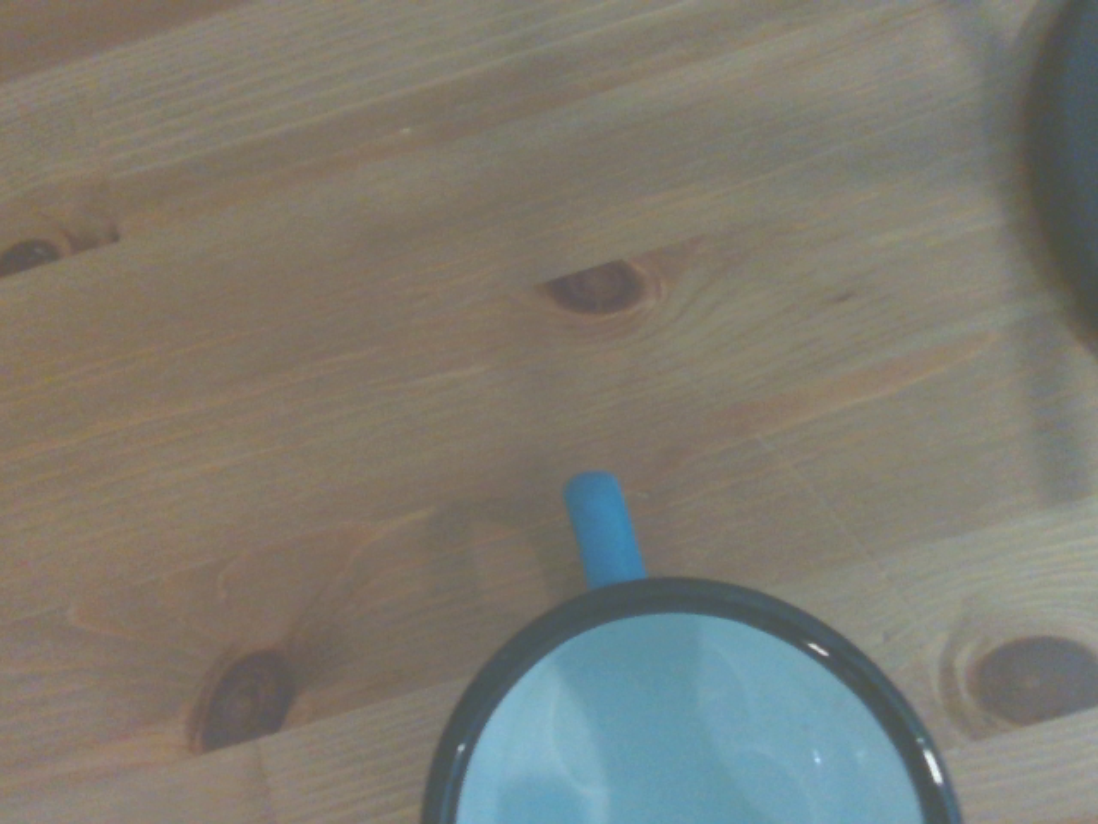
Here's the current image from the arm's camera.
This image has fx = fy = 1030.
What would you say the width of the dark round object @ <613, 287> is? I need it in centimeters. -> 1.2
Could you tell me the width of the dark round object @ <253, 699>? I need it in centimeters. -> 2.4
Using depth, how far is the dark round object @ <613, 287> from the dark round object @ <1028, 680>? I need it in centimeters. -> 13.9
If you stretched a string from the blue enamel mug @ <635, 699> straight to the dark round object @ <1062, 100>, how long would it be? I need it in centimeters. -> 18.5
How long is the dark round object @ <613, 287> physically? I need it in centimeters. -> 2.2
